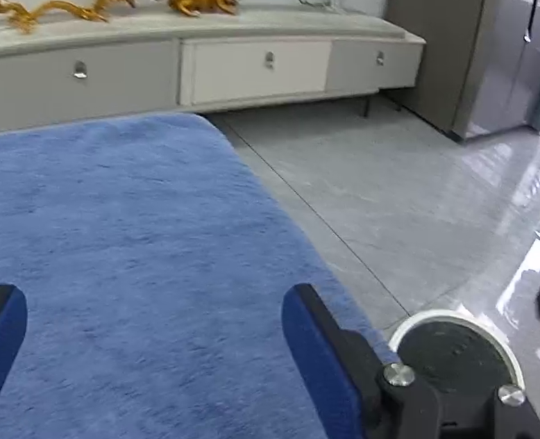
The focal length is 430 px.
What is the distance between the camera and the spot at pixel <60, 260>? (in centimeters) 30.8 cm
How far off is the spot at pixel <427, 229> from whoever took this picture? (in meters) 1.269 m
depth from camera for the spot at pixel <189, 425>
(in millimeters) 233 mm
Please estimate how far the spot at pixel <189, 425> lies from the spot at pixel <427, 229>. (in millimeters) 1171 mm
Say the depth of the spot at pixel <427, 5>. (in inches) 66.8 in
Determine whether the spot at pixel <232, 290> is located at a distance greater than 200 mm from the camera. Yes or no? Yes
